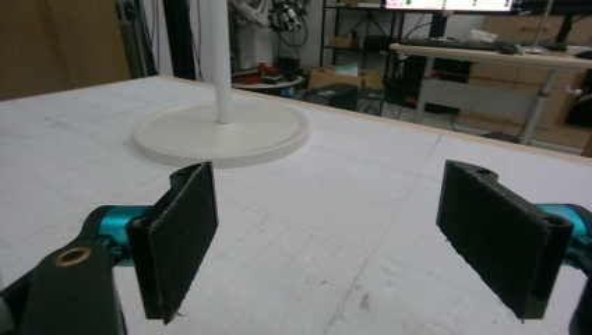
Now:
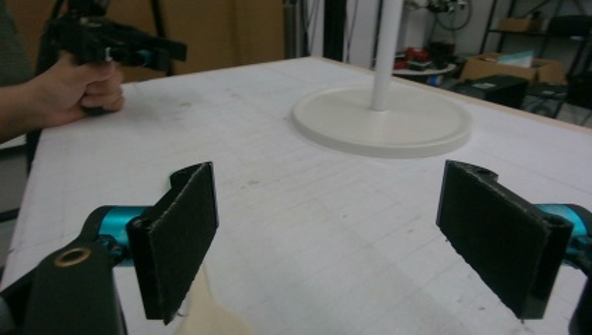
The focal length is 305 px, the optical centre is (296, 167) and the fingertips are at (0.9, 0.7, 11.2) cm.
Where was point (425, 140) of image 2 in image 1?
[269, 145]
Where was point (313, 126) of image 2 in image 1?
[157, 147]
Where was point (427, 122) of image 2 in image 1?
[271, 128]
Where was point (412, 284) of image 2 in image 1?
[265, 280]
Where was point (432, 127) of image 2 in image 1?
[275, 132]
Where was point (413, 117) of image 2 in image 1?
[259, 126]
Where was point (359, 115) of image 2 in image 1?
[207, 129]
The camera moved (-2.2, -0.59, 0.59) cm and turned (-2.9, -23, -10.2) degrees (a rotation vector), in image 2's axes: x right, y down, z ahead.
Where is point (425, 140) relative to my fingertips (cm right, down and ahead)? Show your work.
Same point in image 1: (269, 145)
Lens distortion: small
Corrected for the turn = (269, 145) rotated by (2.9, 23, 10.2) degrees = (400, 135)
Disparity in x = 400 - 425 = -25 px
Pixels from centre = 400 - 296 = 104 px
Depth = (focal length * move right - pixels from centre * move ahead) / disparity = (305 * (-2.2) - 104 * 0.59) / (-25) = (-671 - 61.36) / (-25) = -732.36 / (-25) = 29.3 cm
Right of the camera = (x - centre x) * depth / focal length = (425 - 296) * 29.3 / 305 = 12.4 cm
Down from the camera = (y - centre y) * depth / focal length = (140 - 167) * 29.3 / 305 = -2.6 cm
From the fingertips = (right, down, depth) - fingertips = (12.4, -2.6, 29.3) - (0.9, 0.7, 11.2) = (11.5, -3.3, 18.1) cm
Between the fingers? no
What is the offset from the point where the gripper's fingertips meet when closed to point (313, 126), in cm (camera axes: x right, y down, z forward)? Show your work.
Same point in image 1: (157, 147)
Lens distortion: small, but the parallax is too slight for a reliable depth
Depth ≈ 32.7 cm
Right of the camera = (x - centre x) * depth / focal length = (313 - 296) * 32.7 / 305 = 1.8 cm
Down from the camera = (y - centre y) * depth / focal length = (126 - 167) * 32.7 / 305 = -4.4 cm
From the fingertips = (right, down, depth) - fingertips = (1.8, -4.4, 32.7) - (0.9, 0.7, 11.2) = (0.9, -5.1, 21.5) cm
Between the fingers? no
